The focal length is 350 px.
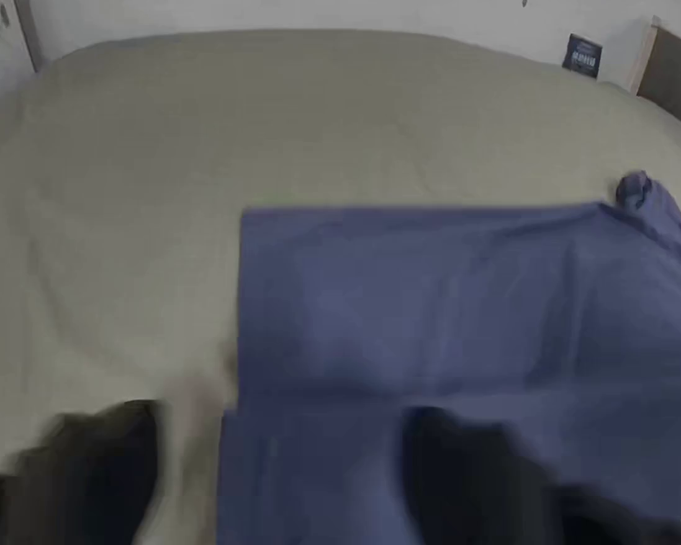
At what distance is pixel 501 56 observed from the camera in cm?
82.2

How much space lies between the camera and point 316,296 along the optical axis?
24.2 cm

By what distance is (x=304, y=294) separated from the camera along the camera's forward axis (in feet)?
0.794

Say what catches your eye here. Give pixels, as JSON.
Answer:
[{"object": "shirt", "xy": [428, 331]}]

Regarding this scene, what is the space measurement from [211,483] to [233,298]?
123 millimetres

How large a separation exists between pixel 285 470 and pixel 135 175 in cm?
31.2

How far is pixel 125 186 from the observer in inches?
11.78

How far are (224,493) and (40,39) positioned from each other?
138.6 cm

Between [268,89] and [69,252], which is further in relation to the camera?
[268,89]

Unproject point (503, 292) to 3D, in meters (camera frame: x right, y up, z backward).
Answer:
(0.124, -0.015, -0.253)

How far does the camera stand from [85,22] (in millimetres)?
706

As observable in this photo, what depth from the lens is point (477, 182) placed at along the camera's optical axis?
1.163ft

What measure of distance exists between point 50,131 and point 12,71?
635 millimetres

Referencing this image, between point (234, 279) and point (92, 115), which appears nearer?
point (234, 279)

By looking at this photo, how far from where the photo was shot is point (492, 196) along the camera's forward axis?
342 millimetres

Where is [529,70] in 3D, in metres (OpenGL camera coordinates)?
(0.521, 0.518, -0.757)

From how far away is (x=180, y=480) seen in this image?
0.157 m
